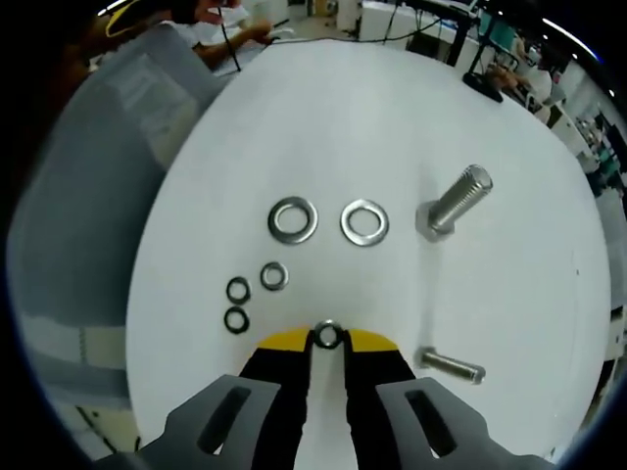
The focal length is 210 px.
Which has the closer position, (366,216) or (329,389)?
(329,389)

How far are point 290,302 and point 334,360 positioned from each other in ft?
0.16

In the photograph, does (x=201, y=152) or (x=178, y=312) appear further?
(x=201, y=152)

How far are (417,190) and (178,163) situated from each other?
235 millimetres

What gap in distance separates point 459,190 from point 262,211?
0.440ft

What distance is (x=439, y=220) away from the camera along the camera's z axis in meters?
0.13

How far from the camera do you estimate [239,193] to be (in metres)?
0.16

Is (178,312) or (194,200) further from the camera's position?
(194,200)

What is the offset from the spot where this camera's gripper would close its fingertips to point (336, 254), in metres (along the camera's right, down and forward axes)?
(0.007, -0.052, 0.014)

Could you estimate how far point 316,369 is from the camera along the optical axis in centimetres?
11.4

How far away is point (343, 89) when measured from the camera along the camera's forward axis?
0.21 meters

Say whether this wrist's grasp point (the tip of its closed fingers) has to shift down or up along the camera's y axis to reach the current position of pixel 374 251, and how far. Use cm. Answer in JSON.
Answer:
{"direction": "up", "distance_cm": 5.4}

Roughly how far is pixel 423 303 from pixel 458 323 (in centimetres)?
3.7

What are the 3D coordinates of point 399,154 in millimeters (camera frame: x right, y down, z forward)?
(73, -79, 169)

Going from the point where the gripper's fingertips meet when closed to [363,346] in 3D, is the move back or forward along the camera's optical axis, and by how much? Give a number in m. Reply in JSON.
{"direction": "back", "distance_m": 0.035}

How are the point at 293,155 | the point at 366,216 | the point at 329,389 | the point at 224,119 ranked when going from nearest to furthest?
the point at 329,389 → the point at 366,216 → the point at 293,155 → the point at 224,119

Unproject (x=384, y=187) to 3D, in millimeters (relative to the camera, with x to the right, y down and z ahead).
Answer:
(52, -42, 156)

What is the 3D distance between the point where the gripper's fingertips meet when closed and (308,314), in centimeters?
1.8

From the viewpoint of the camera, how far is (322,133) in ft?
0.58

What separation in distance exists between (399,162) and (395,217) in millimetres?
57

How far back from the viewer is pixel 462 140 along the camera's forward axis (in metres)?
0.18

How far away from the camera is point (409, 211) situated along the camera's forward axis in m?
0.15

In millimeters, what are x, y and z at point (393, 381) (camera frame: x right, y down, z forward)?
(29, 56, 64)

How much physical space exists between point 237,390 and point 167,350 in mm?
112

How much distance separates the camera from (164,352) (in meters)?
0.11

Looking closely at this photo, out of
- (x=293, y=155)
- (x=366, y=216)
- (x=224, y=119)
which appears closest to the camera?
(x=366, y=216)

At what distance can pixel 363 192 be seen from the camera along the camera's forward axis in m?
0.15
